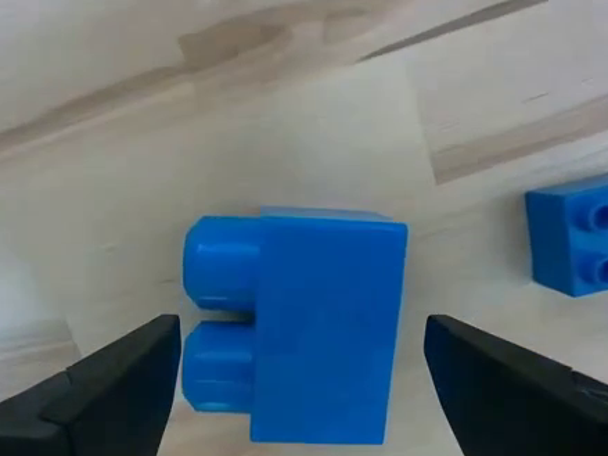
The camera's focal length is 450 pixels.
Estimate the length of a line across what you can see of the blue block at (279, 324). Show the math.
Real size: about 5.8 cm
Endpoints: (200, 322), (396, 329)
Apparent size = sqrt((396 - 200)^2 + (329 - 322)^2) = 196 px
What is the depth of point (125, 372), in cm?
7.5
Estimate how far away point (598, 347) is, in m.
0.16
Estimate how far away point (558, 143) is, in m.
0.14
